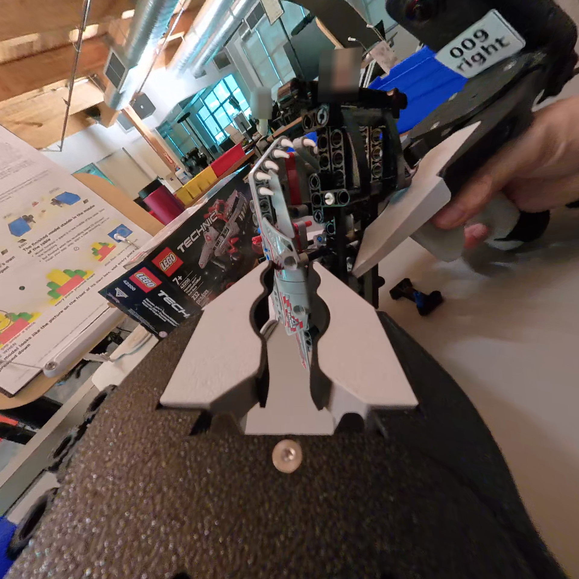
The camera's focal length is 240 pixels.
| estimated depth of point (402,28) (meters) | 4.449 |
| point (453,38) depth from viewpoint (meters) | 0.149 |
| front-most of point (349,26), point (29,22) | point (349,26) |
